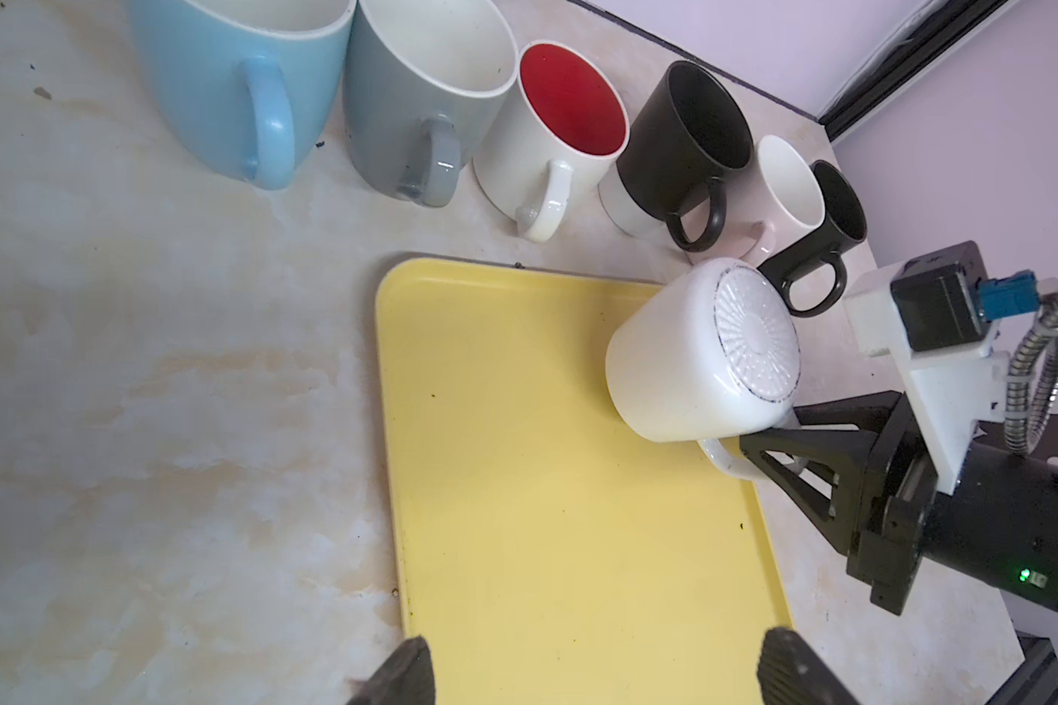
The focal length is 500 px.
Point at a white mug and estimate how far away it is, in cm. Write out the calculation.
Pixel: (581, 108)
Edge pixels: (495, 204), (597, 68)
Size in the image = √((597 − 495)² + (204 − 68)²) = 170 px
Actual size ≈ 11.1 cm
Distance = focal length × actual size / size in the image = 500 × 11.1 / 170 = 32.6 cm
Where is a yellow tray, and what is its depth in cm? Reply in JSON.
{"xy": [590, 587], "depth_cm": 30.3}
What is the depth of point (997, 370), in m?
0.202
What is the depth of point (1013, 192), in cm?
63.6
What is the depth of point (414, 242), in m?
0.315
